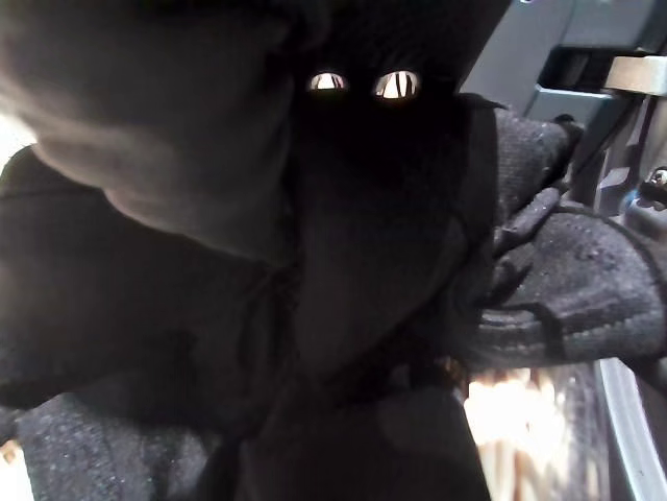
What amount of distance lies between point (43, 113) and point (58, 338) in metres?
0.065

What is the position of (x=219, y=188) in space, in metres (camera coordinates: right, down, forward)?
(-0.020, -0.016, 0.066)

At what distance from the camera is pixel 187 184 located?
0.064m

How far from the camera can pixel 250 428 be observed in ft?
0.302

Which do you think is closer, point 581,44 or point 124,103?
point 124,103

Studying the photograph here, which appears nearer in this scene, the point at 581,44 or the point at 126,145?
the point at 126,145

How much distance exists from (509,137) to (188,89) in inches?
2.59

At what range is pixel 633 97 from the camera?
5.23 inches

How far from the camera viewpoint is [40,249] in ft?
0.273

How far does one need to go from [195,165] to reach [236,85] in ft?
0.053

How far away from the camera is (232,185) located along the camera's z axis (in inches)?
2.62

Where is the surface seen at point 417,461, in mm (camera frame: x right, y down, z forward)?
(24, 47, 80)

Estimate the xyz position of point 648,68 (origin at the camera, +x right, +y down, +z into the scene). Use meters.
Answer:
(0.133, -0.080, 0.129)

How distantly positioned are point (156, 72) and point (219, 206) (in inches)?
1.06

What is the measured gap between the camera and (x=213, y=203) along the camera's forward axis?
0.068 meters

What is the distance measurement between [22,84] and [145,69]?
1.7 cm

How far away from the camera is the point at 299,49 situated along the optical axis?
0.204 ft

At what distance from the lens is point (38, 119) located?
0.171 feet

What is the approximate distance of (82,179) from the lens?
0.064 metres
